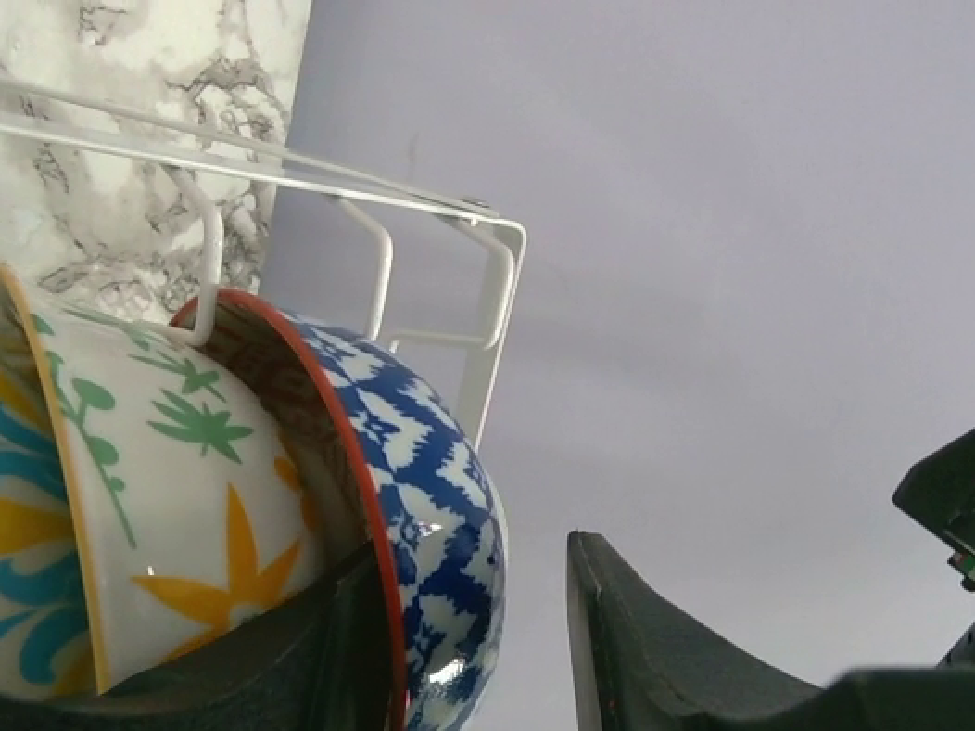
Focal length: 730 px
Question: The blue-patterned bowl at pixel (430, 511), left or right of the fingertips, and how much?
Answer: 0.7 centimetres left.

